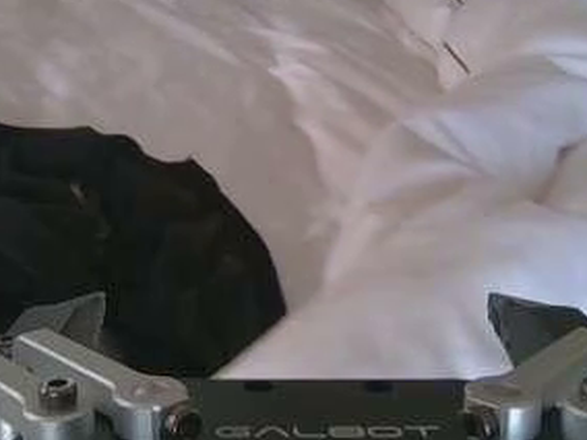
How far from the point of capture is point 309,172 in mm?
786

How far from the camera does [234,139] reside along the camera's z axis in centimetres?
79.3

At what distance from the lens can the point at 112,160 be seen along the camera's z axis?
55.2 centimetres

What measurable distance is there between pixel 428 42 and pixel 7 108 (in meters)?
0.87

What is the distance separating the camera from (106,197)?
0.53 m

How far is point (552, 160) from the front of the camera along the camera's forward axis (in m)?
0.50

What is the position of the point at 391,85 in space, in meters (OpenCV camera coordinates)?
(0.125, -0.173, 1.033)

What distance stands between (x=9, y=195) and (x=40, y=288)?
82mm

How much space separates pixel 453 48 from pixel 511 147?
915 mm

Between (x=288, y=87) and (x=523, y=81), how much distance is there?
0.48m

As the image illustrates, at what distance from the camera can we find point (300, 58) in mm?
1042

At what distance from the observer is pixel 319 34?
1.18m

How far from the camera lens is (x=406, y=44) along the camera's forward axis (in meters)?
1.35

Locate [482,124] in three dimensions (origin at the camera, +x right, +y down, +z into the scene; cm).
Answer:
(10.5, -5.4, 45.4)

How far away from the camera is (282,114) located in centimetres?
88.4

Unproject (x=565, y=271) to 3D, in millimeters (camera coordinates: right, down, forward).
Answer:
(127, 23, 390)

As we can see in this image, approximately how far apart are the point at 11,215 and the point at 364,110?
0.56 metres

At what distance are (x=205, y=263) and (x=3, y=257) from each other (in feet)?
0.39
